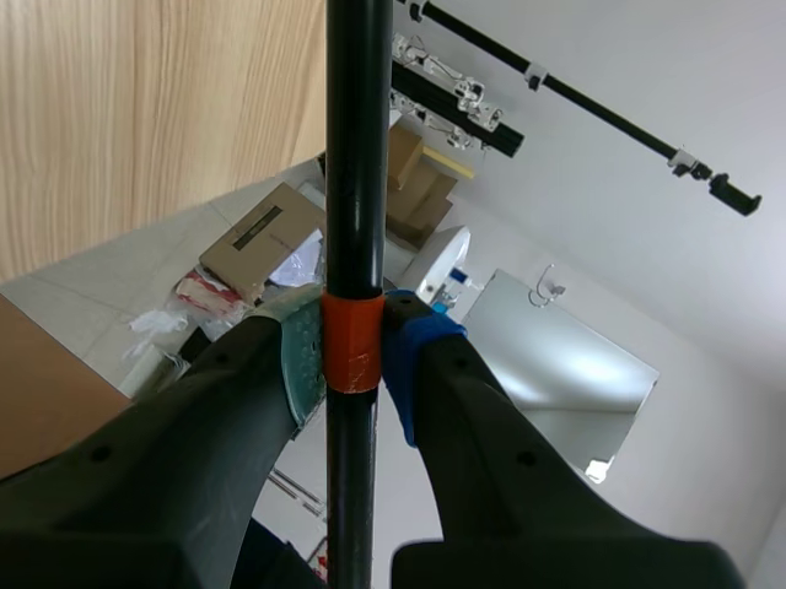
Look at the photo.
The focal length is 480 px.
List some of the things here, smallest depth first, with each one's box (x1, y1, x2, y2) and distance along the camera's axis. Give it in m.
- black metal rail: [410, 1, 761, 216], 0.777 m
- black metal rail: [392, 63, 524, 157], 1.569 m
- clear plastic bag: [123, 308, 189, 360], 1.786 m
- clear plastic bag: [173, 266, 252, 341], 1.801 m
- cardboard box: [200, 183, 325, 304], 1.853 m
- white sink: [397, 226, 470, 304], 2.046 m
- cardboard box: [388, 125, 424, 190], 2.091 m
- mirror: [464, 270, 660, 482], 2.257 m
- cardboard box: [387, 162, 457, 249], 2.275 m

